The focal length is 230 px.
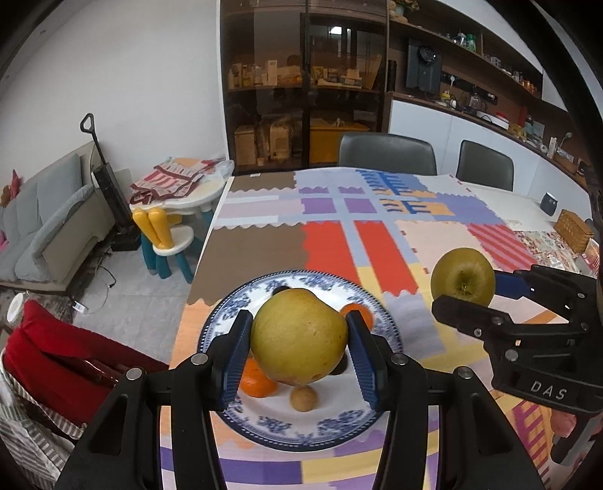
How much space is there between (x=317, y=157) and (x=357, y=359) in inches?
48.14

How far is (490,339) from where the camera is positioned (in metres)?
0.088

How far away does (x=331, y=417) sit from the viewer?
0.171 m

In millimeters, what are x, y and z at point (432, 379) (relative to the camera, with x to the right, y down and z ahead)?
(49, 45, 66)

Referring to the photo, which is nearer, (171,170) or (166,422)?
(166,422)

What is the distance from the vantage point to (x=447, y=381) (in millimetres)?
63

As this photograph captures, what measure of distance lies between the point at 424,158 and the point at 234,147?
3.117ft

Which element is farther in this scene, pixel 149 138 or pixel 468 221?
pixel 149 138

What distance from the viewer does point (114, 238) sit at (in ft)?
4.788

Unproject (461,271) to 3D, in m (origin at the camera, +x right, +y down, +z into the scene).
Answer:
(0.099, 0.009, 0.116)

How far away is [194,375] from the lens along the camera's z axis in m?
0.065

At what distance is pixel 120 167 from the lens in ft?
4.261

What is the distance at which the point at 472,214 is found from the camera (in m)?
0.466

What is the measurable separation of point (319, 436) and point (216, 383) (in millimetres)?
147

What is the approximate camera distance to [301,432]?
15.8cm

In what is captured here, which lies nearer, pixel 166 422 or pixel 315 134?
pixel 166 422

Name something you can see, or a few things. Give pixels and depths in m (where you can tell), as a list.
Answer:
- blue-patterned plate (339, 426): 0.160 m
- yellow pear (298, 336): 0.091 m
- woven basket (573, 231)

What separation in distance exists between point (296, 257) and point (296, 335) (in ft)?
0.835
